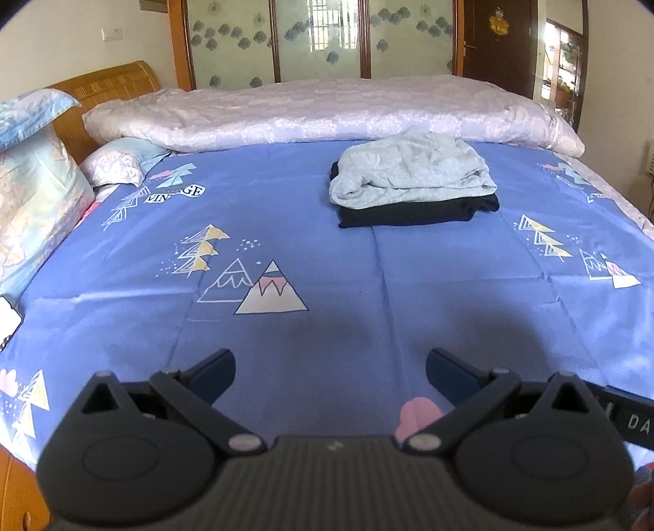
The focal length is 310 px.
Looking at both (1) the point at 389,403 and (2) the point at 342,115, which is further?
(2) the point at 342,115

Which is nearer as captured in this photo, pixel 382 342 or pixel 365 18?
pixel 382 342

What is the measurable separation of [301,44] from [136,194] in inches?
69.36

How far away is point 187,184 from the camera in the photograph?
67.7 cm

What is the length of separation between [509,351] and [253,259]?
0.362 metres

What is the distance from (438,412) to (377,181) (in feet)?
1.175

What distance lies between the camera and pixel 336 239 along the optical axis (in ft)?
1.528

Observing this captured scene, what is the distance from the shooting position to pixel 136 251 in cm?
47.4

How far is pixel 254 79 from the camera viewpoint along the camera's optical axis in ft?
5.949

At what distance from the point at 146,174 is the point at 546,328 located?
1.051 m

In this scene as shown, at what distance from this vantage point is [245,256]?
446 mm

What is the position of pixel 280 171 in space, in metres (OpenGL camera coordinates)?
(-0.126, 0.254, -0.680)

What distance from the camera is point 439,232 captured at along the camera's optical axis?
470mm

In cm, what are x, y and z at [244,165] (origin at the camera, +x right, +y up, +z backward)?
(-23.4, 29.7, -73.2)

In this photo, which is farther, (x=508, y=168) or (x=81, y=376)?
(x=508, y=168)

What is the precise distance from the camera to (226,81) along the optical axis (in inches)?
70.77

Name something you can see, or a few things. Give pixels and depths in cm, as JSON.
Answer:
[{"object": "wooden headboard", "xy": [106, 86], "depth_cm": 90.1}, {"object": "blue patterned bedsheet", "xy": [327, 294], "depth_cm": 37.6}, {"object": "rolled pale lilac quilt", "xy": [327, 114], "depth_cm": 84.7}]

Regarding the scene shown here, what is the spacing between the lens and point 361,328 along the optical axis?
0.333 metres
